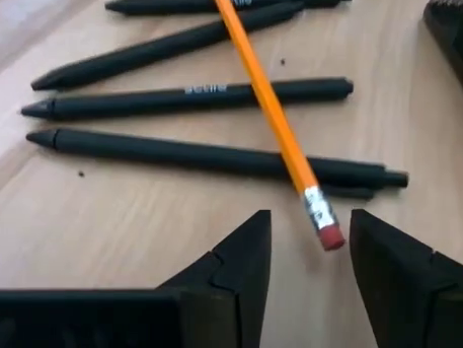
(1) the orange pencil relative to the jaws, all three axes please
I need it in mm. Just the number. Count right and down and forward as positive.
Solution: (-1, -13, 2)
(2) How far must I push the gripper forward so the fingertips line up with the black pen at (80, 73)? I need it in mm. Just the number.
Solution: 54
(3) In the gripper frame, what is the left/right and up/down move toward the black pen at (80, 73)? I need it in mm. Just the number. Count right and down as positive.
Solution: (-99, -44)
